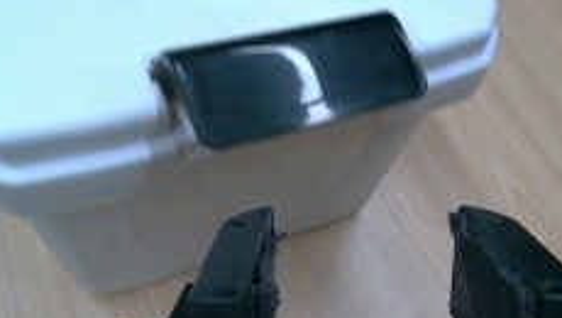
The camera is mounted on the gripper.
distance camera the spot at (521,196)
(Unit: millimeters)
319
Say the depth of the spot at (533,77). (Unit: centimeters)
37.4
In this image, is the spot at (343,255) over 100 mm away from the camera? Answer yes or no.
Yes
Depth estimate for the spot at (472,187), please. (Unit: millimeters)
317
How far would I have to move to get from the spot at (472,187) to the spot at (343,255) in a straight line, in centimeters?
9.8
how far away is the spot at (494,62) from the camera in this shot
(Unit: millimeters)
376
